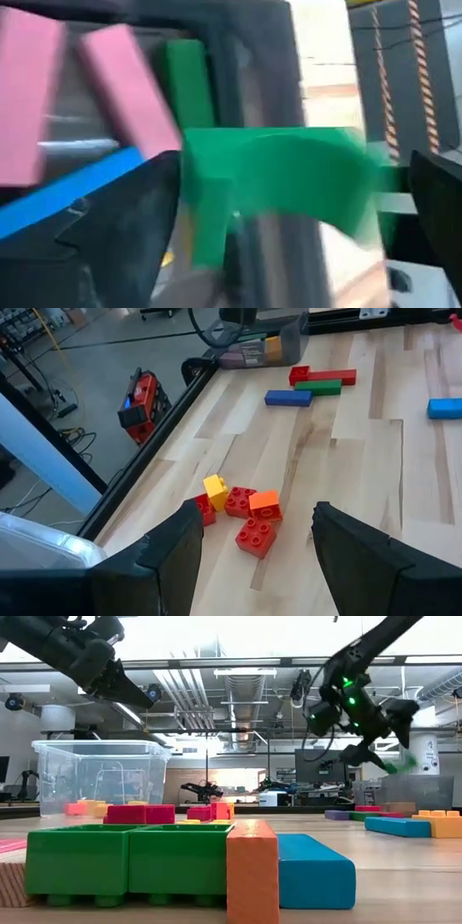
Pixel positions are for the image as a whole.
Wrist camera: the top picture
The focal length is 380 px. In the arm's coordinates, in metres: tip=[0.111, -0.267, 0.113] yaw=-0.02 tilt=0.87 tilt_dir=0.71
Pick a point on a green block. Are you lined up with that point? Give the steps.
Green block: at (270, 184)
Spot straight below the gripper: (305, 169)
Error right in the picture ≈ -0.009 m
Error up in the picture ≈ -0.004 m
Picture right, in the arm's axes = (cos(yaw), sin(yaw)) = (cos(-0.02), sin(-0.02)) = (1.000, -0.020)
Picture up, in the arm's axes = (-sin(yaw), cos(yaw)) = (0.020, 1.000)
Move = error right · picture right + error up · picture up = -0.009 · (1.000, -0.020) + (-0.004) · (0.020, 1.000) = (-0.009, -0.004) m
Target = tip + move = (0.111, -0.267) + (-0.009, -0.004) = (0.102, -0.271) m
Length of the move = √((-0.009)² + (-0.004)²) = 0.010 m
Lined up (within 0.02 m)? 0.010 < 0.02, so yes
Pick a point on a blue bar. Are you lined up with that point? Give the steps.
Blue bar: at (49, 198)
Spot straight below the gripper: (305, 169)
Error right in the picture ≈ -0.043 m
Error up in the picture ≈ -0.013 m
Picture right, in the arm's axes = (cos(yaw), sin(yaw)) = (cos(-0.02), sin(-0.02)) = (1.000, -0.020)
Picture up, in the arm's axes = (-sin(yaw), cos(yaw)) = (0.020, 1.000)
Move = error right · picture right + error up · picture up = -0.043 · (1.000, -0.020) + (-0.013) · (0.020, 1.000) = (-0.043, -0.012) m
Target = tip + move = (0.111, -0.267) + (-0.043, -0.012) = (0.068, -0.279) m
Length of the move = √((-0.043)² + (-0.012)²) = 0.045 m
Lined up (within 0.02 m)? 0.045 ≥ 0.02, so no
